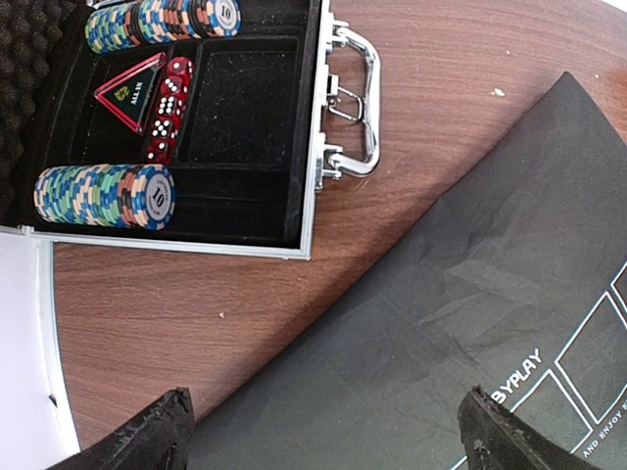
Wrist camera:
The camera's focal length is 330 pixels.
Q: L/R offset to the case seen at <253, 161> from the tips?
A: 0.047 m to the left
Q: Would a 0.07 m advance of the TCP along its approach vector fall short of the case seen at <253, 161>?
A: yes
Q: In the gripper frame, where vertically is the case seen at <253, 161> compared with the gripper's line of pointing?
A: 0.050 m up
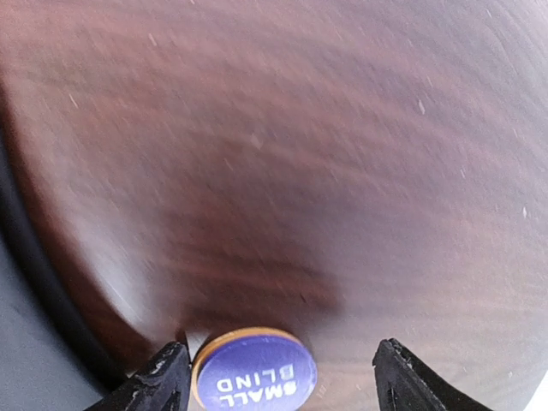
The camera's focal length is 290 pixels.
Q: L/R offset to the purple disc from the tips?
A: 0.006 m to the left
Q: In the gripper frame, where vertically is the purple disc compared with the gripper's line of pointing?
A: 0.003 m down
